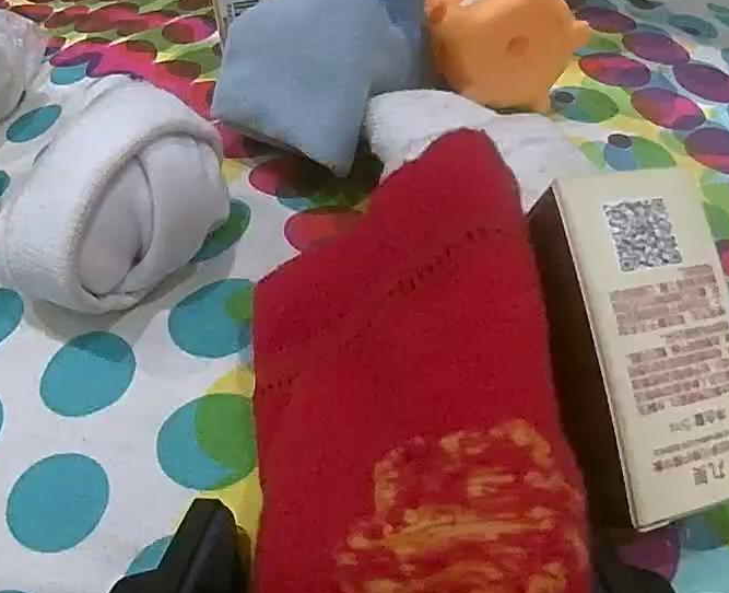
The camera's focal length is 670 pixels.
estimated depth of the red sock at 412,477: 0.087 m
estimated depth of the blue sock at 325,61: 0.171 m
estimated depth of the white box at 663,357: 0.103 m
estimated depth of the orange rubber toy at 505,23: 0.183 m
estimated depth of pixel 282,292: 0.133 m
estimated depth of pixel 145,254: 0.154 m
